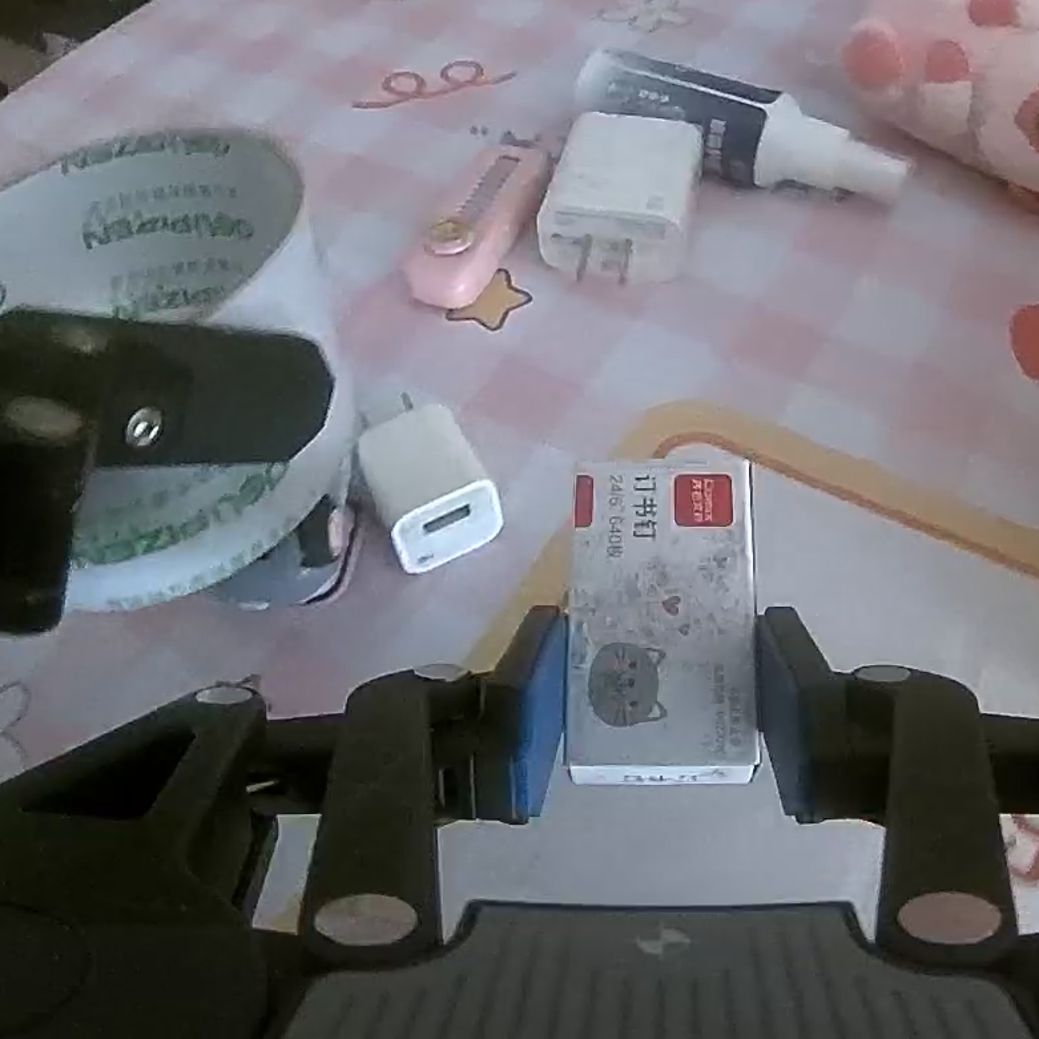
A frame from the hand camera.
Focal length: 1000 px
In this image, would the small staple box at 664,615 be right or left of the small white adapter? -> right
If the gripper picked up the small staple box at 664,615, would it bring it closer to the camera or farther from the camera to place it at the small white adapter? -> farther
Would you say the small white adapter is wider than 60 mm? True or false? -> false
